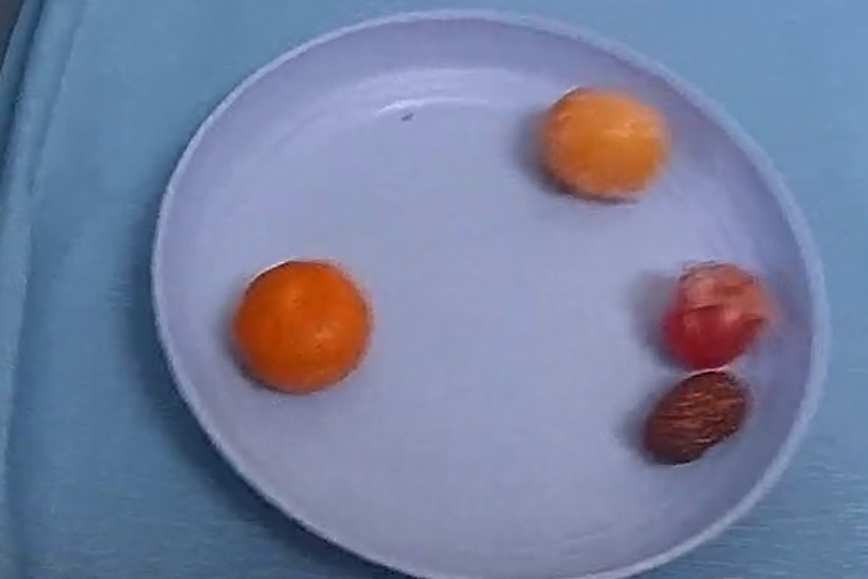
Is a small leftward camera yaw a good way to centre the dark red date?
no
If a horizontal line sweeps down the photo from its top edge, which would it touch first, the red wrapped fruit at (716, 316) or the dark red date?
the red wrapped fruit
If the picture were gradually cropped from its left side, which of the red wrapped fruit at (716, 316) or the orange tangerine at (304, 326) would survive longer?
the red wrapped fruit
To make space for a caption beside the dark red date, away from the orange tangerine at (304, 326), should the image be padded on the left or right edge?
right
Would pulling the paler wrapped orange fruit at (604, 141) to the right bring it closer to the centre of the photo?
no
